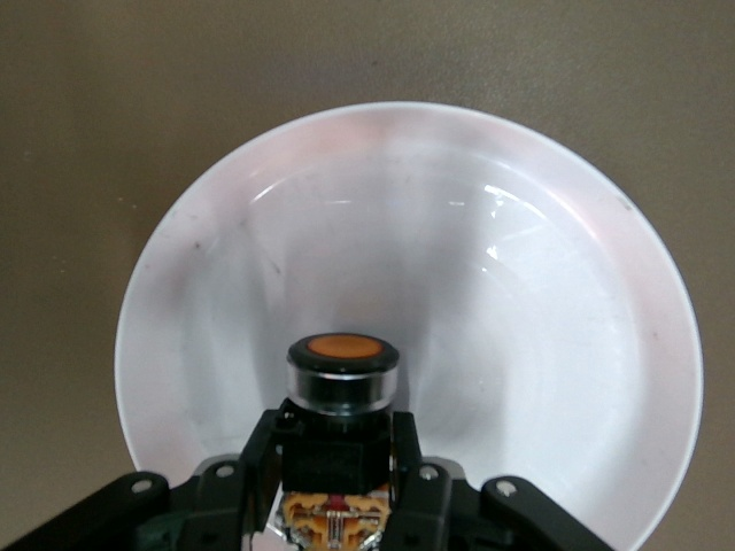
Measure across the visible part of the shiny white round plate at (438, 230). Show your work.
Real size ≈ 17.4 cm
Opposite edges: (135, 268), (700, 352)
Apparent size = sqrt((700 - 135)^2 + (352 - 268)^2) = 571 px
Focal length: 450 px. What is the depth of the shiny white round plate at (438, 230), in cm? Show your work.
Depth = focal length * real size / apparent size = 450 * 17.4 / 571 = 13.7 cm
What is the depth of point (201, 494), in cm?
10.9
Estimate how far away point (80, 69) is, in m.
0.144
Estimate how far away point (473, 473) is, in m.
0.160
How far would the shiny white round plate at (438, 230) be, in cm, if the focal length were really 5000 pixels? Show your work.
Depth = focal length * real size / apparent size = 5000 * 17.4 / 571 = 152.4 cm
